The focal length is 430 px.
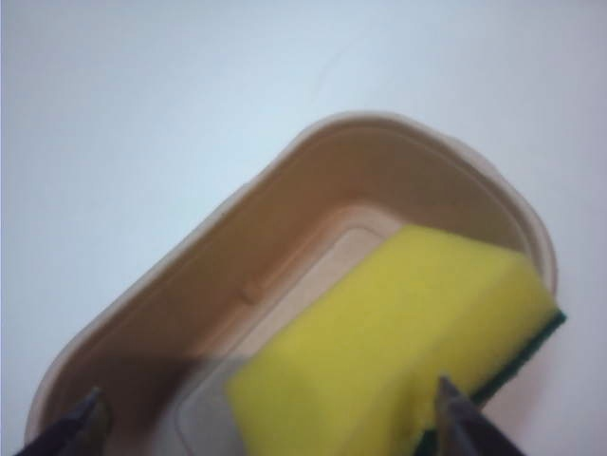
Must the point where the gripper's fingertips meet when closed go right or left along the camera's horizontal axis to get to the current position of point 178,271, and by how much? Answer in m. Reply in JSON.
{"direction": "left", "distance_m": 0.039}

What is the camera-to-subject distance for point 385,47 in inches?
9.83

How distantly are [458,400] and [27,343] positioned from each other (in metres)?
0.187

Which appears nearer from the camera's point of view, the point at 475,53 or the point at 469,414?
the point at 469,414

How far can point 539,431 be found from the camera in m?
0.180

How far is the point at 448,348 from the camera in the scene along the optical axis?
130 millimetres

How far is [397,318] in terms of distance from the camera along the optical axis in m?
0.142

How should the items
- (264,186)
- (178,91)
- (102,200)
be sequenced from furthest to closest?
1. (178,91)
2. (102,200)
3. (264,186)

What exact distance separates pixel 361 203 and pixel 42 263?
0.154 meters

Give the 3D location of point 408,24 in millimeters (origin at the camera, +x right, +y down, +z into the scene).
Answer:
(57, -121, 256)

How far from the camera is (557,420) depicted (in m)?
0.182

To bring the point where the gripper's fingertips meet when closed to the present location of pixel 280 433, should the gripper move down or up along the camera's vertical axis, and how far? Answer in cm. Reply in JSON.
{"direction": "down", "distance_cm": 2.7}

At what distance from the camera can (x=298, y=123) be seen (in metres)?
0.232

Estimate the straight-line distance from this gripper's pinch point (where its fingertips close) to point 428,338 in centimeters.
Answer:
5.8

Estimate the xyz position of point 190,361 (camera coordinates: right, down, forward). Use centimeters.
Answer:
(-5.2, 5.7, 18.5)

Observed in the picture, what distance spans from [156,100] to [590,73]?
24.4 centimetres

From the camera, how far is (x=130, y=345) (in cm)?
15.8

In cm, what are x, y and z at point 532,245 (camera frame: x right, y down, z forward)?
(8.2, 0.6, 16.1)

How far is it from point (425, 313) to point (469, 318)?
0.013 metres

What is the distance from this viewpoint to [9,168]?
0.724 ft

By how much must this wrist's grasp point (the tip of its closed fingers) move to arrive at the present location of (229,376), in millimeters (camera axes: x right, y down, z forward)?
(-26, 25, 91)

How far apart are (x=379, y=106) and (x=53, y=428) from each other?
0.206 metres

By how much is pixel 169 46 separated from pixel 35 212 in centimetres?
11.7

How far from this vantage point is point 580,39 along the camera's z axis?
0.254 meters

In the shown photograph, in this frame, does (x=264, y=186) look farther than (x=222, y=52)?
No

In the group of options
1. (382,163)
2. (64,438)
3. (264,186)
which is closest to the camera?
(64,438)
